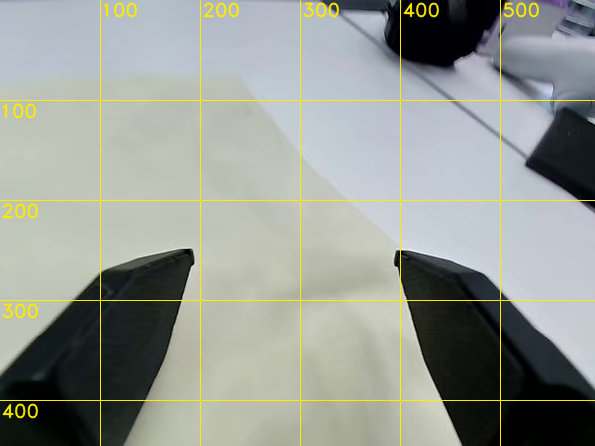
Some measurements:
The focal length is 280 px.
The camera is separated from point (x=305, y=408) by 0.096 meters.
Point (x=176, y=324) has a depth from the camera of 0.103 meters.
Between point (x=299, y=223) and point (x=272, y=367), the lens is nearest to point (x=272, y=367).
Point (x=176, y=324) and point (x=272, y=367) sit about 0.038 meters from each other.
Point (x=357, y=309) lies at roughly 0.120 meters from the camera.
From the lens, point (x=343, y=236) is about 0.145 meters away.
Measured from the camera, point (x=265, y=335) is 0.107 meters away.
